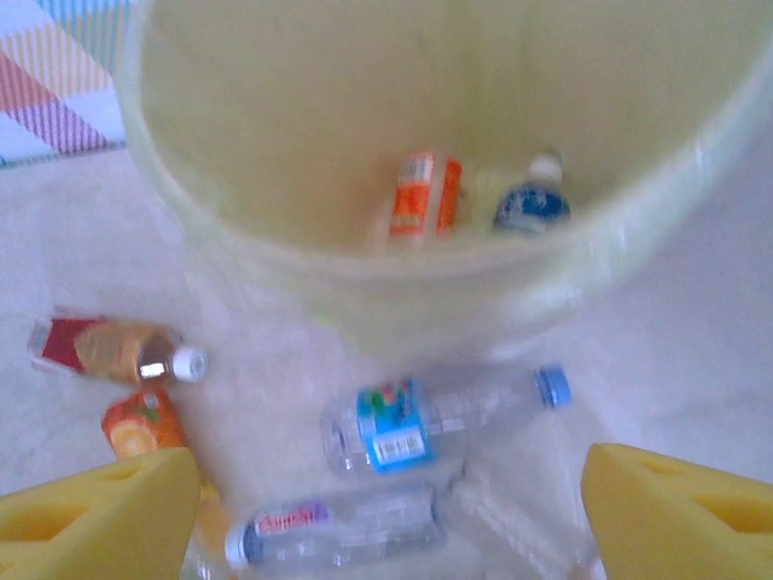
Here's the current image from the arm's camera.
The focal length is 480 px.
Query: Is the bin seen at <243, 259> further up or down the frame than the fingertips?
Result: up
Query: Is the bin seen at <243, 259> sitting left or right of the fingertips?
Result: left
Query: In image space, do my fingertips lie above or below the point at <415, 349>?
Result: below
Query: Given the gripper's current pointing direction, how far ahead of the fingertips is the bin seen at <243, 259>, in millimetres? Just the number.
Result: 85
